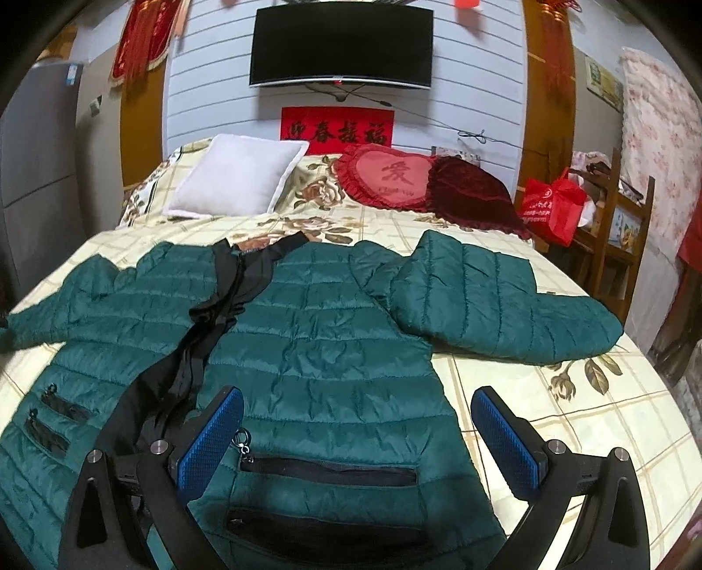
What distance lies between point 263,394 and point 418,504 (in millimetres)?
133

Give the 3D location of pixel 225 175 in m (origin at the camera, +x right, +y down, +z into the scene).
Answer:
(-0.422, -0.449, 0.738)

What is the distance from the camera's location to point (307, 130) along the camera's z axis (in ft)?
3.235

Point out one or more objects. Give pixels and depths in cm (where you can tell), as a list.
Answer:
- bed [505,395]
- white pillow [237,176]: 74.4 cm
- red heart-shaped cushion [386,180]: 98.3 cm
- dark green quilted puffer jacket [334,316]: 28.7 cm

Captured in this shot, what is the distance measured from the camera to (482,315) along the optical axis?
0.866ft

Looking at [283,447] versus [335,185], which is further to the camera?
[335,185]

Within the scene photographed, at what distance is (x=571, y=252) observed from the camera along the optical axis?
0.862 m

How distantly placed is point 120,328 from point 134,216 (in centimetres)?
89.5

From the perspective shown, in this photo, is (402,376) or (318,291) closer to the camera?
(402,376)

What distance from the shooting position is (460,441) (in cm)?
16.0

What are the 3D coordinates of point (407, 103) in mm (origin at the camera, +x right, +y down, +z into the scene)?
(237, -906, 904)

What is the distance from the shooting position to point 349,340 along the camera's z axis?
258mm

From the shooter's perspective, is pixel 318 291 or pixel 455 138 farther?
pixel 455 138

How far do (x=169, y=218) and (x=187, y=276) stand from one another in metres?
0.637

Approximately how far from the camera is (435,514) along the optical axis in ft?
0.392

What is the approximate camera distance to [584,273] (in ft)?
2.689

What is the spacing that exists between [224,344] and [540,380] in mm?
328

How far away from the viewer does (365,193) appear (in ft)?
3.303
